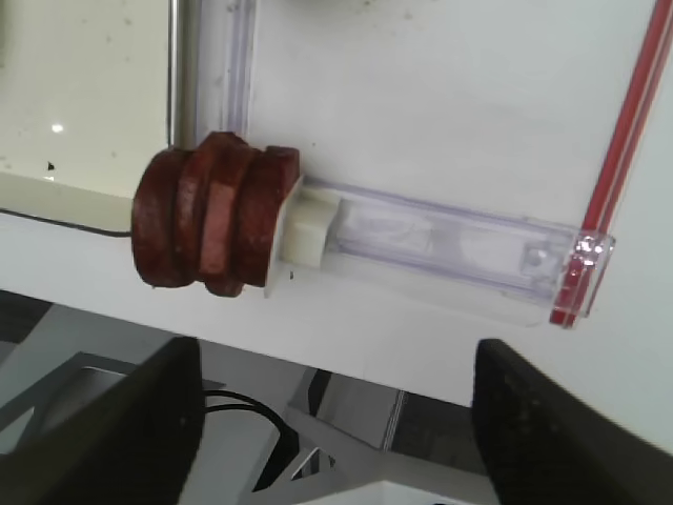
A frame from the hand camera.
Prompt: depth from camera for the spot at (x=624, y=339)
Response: The depth is 238 millimetres.

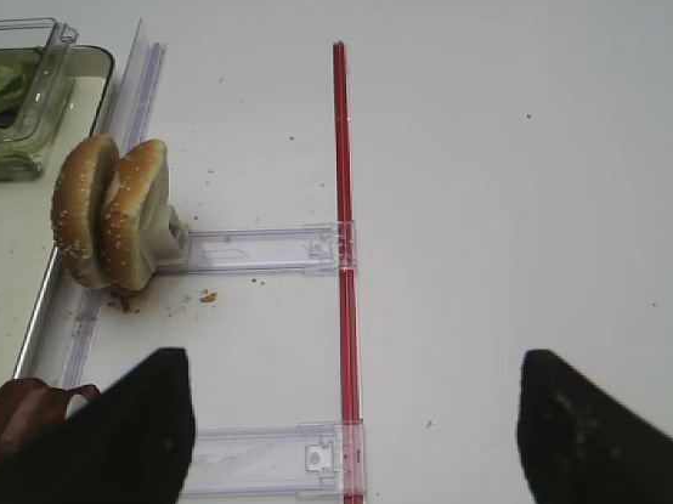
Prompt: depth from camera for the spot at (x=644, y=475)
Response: The depth is 75 millimetres.

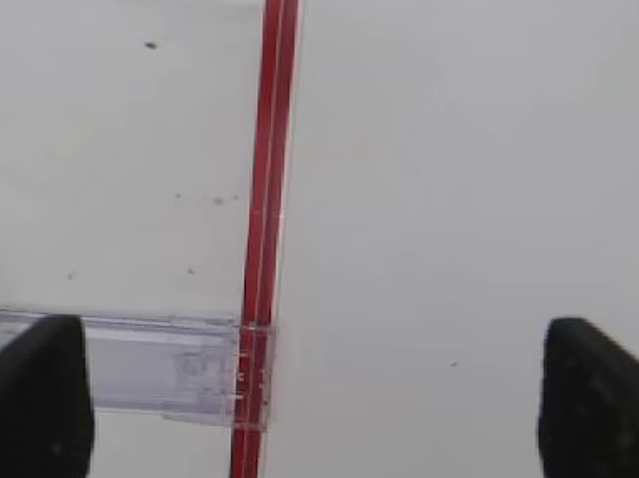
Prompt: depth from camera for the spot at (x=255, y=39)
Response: The depth is 255 millimetres.

